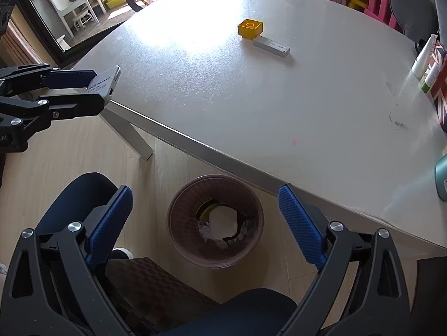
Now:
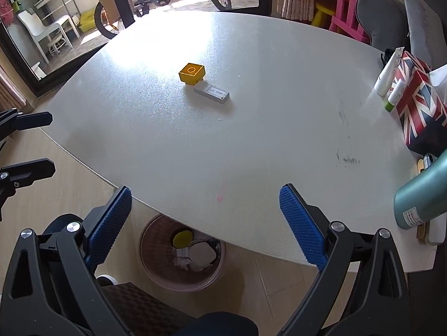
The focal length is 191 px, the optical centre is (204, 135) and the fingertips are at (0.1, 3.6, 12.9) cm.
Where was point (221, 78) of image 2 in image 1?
[278, 36]
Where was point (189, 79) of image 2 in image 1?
[248, 33]
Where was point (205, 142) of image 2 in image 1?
[272, 88]
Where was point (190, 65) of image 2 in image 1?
[247, 21]
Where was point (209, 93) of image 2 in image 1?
[271, 46]
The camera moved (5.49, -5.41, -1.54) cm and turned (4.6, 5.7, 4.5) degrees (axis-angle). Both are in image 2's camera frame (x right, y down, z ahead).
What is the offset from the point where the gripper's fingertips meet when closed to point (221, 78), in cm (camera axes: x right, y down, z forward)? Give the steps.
In image 1: (278, 36)
Lens distortion: too large to triangulate
Depth ≈ 31.2 cm
Right of the camera ≈ 2.9 cm
Down from the camera ≈ -9.6 cm
From the fingertips = (right, down, depth) - fingertips = (2.9, -9.6, 31.2) - (0.1, 3.6, 12.9) = (2.8, -13.2, 18.3) cm
Would the fingertips close on that exact spot? no
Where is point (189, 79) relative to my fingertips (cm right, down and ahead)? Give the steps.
In image 1: (248, 33)
Lens distortion: too large to triangulate
Depth ≈ 30.0 cm
Right of the camera ≈ -2.4 cm
Down from the camera ≈ -9.0 cm
From the fingertips = (right, down, depth) - fingertips = (-2.4, -9.0, 30.0) - (0.1, 3.6, 12.9) = (-2.5, -12.6, 17.1) cm
Would the fingertips close on that exact spot? no
